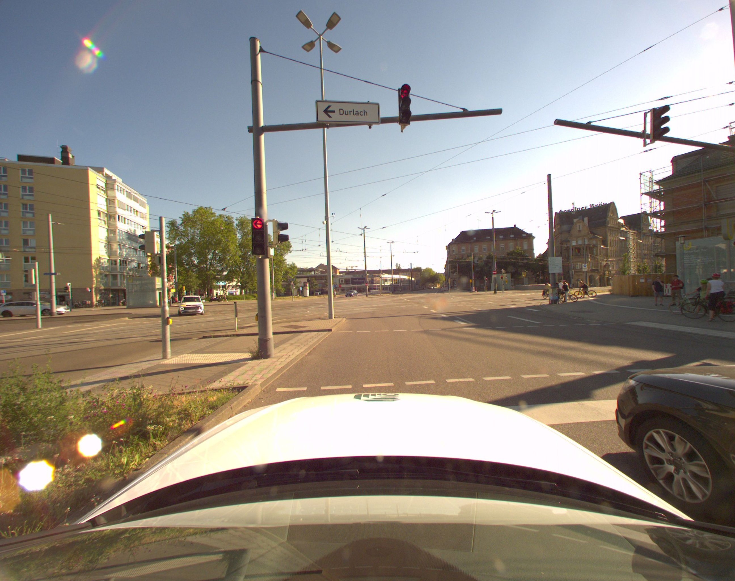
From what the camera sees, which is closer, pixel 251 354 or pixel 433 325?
pixel 251 354

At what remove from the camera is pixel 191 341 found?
9.40 metres

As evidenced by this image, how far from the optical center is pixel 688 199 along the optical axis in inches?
995

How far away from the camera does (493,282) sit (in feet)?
231

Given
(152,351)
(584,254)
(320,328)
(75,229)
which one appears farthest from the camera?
(584,254)

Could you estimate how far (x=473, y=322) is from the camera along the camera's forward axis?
1268cm

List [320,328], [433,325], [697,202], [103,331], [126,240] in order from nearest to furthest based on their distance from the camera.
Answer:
1. [320,328]
2. [433,325]
3. [103,331]
4. [697,202]
5. [126,240]

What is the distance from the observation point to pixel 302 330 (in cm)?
1024

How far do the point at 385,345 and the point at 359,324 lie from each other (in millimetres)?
4713

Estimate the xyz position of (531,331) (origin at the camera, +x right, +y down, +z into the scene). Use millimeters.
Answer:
(5648, 1485, 9778)

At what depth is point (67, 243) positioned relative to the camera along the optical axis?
4431 cm

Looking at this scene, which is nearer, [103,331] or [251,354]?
[251,354]

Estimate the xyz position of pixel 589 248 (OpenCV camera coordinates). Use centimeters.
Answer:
(6211, -1146, 7868)

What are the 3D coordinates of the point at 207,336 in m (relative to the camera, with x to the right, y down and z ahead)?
(-5.93, 1.67, 9.88)

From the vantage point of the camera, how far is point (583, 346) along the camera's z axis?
7106 mm

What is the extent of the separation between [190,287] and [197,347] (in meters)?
51.3

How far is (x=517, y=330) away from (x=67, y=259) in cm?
6459

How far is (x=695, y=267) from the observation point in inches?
758

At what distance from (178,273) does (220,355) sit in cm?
5656

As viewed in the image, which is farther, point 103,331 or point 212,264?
point 212,264

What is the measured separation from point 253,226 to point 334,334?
15.6 ft

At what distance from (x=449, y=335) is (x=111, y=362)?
367 inches

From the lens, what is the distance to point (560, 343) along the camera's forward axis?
7485 mm
